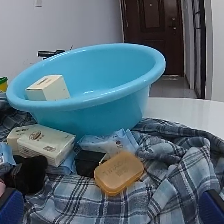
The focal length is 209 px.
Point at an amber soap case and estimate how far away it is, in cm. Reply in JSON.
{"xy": [118, 172], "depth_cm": 25.5}
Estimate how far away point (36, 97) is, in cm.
37.7
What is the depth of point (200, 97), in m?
2.63
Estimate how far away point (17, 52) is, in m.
1.19
